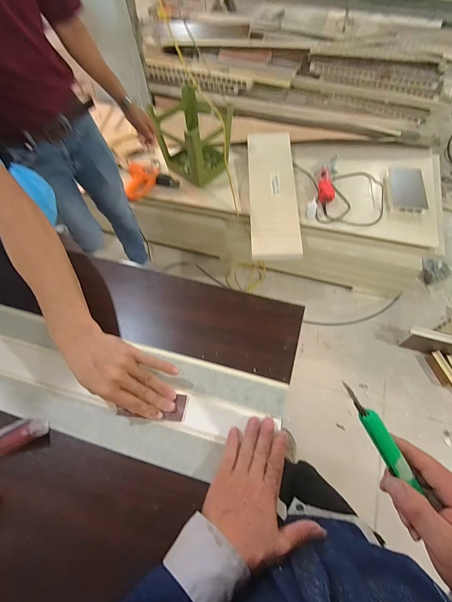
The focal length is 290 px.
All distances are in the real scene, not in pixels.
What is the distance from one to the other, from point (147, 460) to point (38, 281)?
0.986ft

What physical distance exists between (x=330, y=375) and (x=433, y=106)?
71.82 inches

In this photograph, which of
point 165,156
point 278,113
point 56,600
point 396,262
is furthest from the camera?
point 278,113

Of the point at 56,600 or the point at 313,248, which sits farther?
the point at 313,248

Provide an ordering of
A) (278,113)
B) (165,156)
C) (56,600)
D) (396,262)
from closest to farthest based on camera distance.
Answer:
(56,600) → (396,262) → (165,156) → (278,113)

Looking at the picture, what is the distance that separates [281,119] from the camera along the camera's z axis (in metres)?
2.166

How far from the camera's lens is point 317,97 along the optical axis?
2034 millimetres

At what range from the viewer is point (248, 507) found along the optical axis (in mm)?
330

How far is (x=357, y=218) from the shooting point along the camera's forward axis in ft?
4.790

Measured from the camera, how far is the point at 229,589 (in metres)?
0.279

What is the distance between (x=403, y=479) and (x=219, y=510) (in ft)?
0.669

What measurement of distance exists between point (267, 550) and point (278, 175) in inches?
59.21

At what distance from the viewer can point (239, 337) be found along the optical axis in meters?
0.491

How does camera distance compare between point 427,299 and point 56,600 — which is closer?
point 56,600

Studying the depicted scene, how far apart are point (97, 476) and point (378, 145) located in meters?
2.041

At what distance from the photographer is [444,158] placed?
2.196m

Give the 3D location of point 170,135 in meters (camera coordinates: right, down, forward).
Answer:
(-0.295, -0.881, 1.620)

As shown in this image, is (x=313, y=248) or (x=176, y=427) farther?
(x=313, y=248)

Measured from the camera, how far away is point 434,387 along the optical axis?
1.336 metres

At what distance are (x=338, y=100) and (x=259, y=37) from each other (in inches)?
26.09

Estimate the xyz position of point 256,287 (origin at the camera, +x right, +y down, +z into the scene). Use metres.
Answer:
(0.177, -0.074, 1.705)

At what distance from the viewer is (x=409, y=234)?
1.387 m

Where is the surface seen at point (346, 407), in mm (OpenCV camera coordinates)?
(566, 504, 1323)
